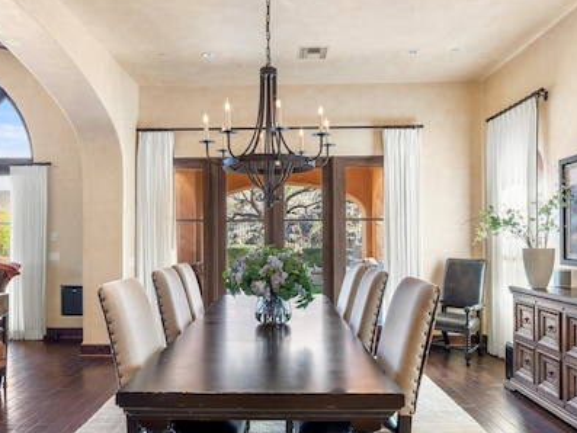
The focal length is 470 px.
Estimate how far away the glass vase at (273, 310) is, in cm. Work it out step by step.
Endpoints: (255, 310), (292, 310)
True span ≈ 21.8 cm
Span in pixels = 292 − 255 = 37 px
Distance = focal length × true span ÷ span in pixels = 470 × 21.8 ÷ 37 = 276.9 cm
